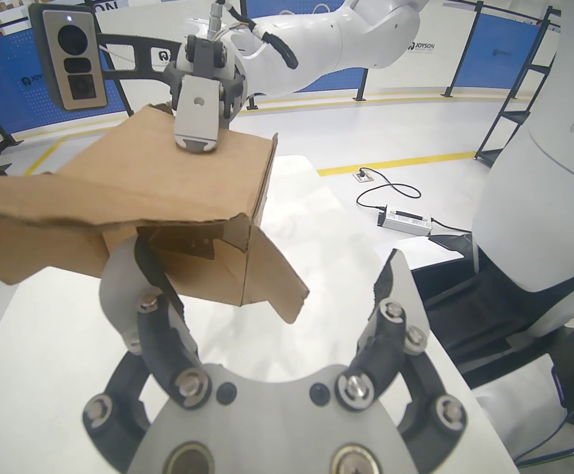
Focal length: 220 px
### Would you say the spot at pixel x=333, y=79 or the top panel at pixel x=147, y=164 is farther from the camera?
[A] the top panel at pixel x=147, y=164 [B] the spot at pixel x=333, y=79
B

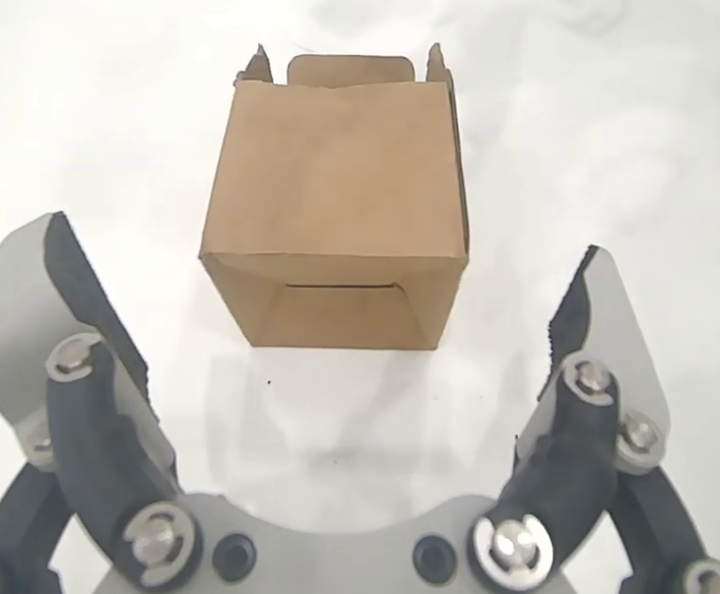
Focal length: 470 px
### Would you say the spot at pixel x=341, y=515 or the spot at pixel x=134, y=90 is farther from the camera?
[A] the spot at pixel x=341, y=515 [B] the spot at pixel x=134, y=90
B

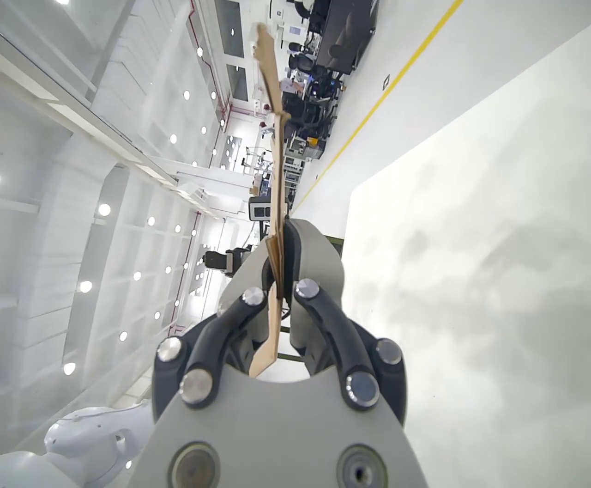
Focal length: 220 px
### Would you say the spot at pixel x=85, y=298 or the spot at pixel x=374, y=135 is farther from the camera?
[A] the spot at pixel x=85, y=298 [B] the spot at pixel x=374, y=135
A

